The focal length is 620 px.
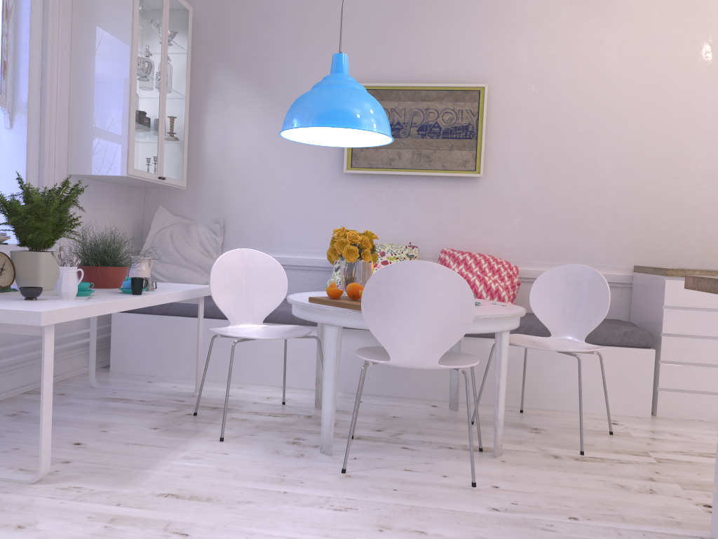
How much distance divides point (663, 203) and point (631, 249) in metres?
0.36

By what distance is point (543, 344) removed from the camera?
3186mm

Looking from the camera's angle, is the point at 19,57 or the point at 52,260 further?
the point at 19,57

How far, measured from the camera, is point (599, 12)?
4166mm

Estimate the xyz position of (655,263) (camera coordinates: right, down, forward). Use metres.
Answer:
(1.98, -0.04, 4.16)

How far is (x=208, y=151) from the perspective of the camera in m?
4.62

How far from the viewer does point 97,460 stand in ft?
7.97

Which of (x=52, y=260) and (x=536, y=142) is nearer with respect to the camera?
(x=52, y=260)

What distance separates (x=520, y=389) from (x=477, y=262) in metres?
0.88

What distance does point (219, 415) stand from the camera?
3.14 m

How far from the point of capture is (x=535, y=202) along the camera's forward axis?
168 inches

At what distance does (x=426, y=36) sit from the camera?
4.35m

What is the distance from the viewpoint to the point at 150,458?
8.14ft

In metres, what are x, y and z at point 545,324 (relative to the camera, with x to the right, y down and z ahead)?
(1.00, 0.30, 3.34)

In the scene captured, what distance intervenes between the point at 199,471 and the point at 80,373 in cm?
191

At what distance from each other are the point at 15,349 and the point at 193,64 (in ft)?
7.87

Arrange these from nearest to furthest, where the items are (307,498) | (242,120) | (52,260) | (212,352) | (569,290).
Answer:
(307,498), (52,260), (569,290), (212,352), (242,120)

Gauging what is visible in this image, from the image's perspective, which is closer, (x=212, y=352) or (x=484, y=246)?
(x=212, y=352)

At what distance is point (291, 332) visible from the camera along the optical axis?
122 inches

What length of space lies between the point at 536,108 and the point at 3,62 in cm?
327

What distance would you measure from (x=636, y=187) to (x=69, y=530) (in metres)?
3.81

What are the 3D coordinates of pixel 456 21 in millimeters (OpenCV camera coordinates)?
(674, -1719, 4312)

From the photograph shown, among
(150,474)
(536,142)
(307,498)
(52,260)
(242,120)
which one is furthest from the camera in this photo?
(242,120)
